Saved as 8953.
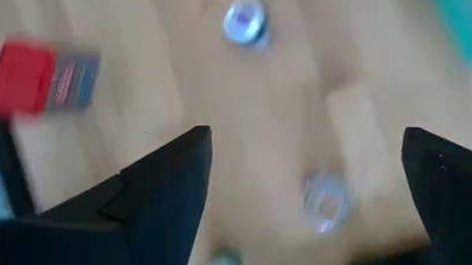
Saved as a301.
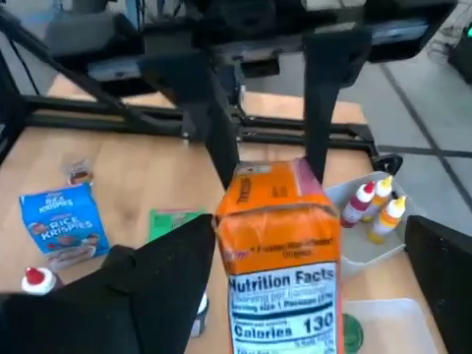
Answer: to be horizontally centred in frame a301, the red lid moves right.
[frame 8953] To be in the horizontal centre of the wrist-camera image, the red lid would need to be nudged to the right.
